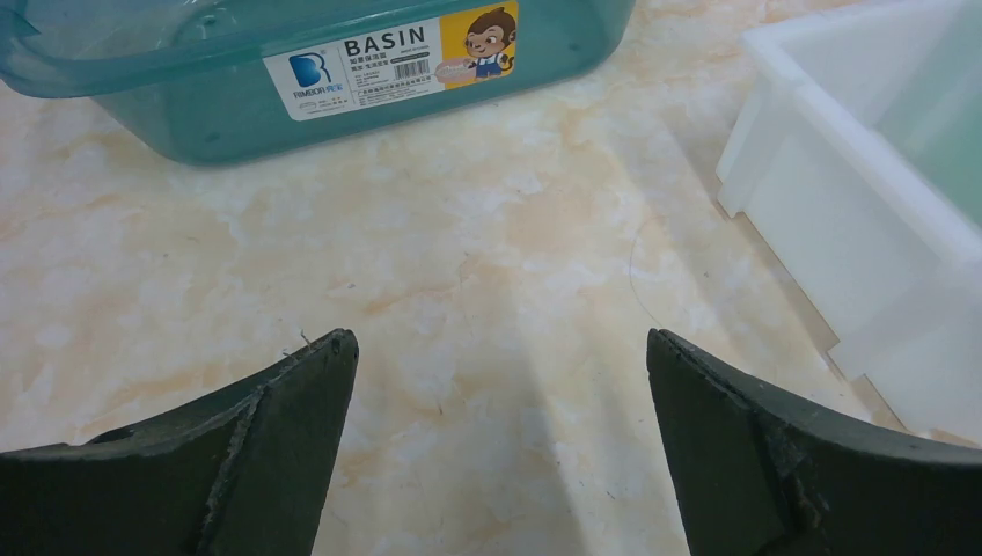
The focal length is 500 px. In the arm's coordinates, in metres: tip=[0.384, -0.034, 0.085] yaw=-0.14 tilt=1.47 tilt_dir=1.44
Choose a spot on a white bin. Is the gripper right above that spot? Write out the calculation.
White bin: pixel (867, 89)
Spot straight below the gripper: (512, 418)
Offset right in the image ≈ 0.181 m
Offset up in the image ≈ 0.148 m
Image right, in the arm's axes = (cos(yaw), sin(yaw)) = (cos(-0.14), sin(-0.14)) = (0.990, -0.140)
Image up, in the arm's axes = (-sin(yaw), cos(yaw)) = (0.140, 0.990)
Move = offset right * image right + offset up * image up = 0.181 * (0.990, -0.140) + 0.148 * (0.140, 0.990) = (0.200, 0.121) m
New position = tip + move = (0.384, -0.034) + (0.200, 0.121) = (0.584, 0.087) m
Length of the move = sqrt(0.200^2 + 0.121^2) = 0.234 m
Lined up (within 0.02 m)? 0.234 >= 0.02, so no
